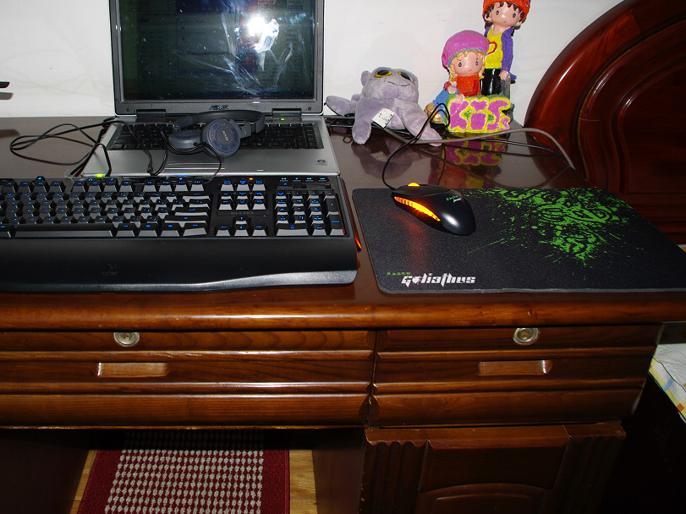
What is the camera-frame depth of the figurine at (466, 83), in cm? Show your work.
Opposite edges: (467, 30), (467, 136)
Real size parallel to the image plane ≈ 17.5 cm
Size in pixels = 136 - 30 = 106 px
Focal length ≈ 630 px
Distance = focal length · real size / size in pixels = 630 · 17.5 / 106 = 104.0 cm
